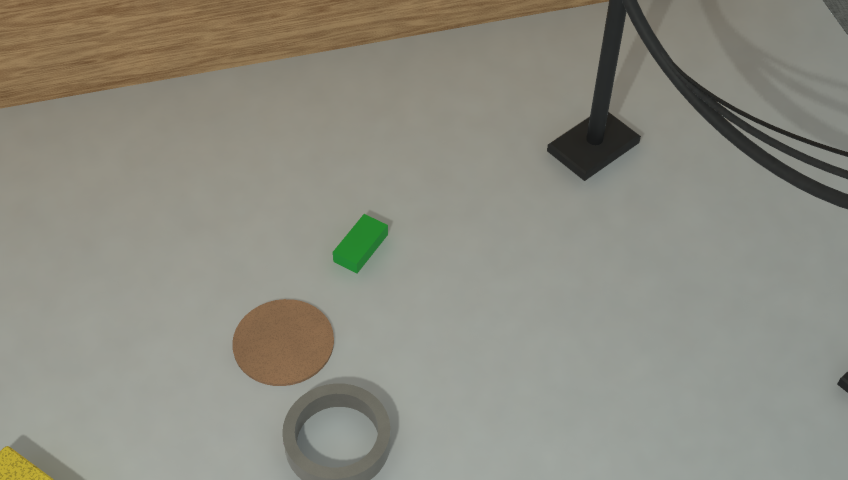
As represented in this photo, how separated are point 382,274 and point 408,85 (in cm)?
27.7

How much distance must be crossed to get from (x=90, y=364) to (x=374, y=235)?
0.31 m

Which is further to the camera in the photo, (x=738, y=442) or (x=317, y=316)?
(x=317, y=316)

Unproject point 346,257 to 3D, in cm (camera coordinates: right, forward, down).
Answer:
(-7.9, 120.5, 1.8)

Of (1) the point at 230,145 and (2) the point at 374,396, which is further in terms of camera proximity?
(1) the point at 230,145

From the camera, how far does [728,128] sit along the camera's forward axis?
3.693ft

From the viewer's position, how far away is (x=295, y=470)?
106.6cm

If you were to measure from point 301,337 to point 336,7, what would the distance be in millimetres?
423

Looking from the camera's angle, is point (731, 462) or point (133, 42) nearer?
point (731, 462)

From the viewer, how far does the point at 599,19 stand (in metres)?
1.46

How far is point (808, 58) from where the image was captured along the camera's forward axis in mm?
1416

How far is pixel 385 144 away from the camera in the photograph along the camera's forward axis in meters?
1.32

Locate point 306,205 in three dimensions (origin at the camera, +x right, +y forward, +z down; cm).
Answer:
(-12.7, 126.9, -3.7)

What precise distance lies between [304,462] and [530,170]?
43.4 centimetres

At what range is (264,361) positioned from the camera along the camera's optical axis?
1.14 meters

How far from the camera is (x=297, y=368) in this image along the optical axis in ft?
3.73

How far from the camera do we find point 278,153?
1316 millimetres
